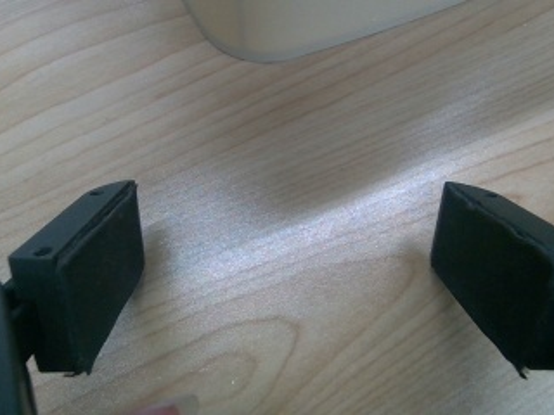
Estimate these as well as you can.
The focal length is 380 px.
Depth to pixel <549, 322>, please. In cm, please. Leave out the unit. 6.6
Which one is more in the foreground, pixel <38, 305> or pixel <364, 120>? pixel <38, 305>
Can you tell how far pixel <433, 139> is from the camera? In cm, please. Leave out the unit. 12.5
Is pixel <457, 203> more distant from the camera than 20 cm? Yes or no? No
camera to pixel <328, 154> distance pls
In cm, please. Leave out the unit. 12.2
